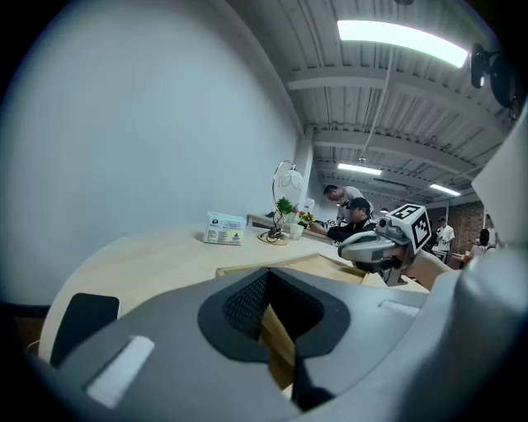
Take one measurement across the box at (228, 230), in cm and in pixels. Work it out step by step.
True span: about 12.4 cm
Edges: (206, 226), (243, 233)
Span in pixels = sqrt((243 - 206)^2 + (233 - 226)^2) = 38 px
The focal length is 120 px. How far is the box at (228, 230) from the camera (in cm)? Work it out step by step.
Depth = focal length * true span / span in pixels = 120 * 12.4 / 38 = 39.2 cm
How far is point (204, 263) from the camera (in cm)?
25.9
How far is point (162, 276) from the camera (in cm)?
16.9
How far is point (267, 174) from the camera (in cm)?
172.3
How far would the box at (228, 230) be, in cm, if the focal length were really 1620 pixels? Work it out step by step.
Depth = focal length * true span / span in pixels = 1620 * 12.4 / 38 = 528.6 cm
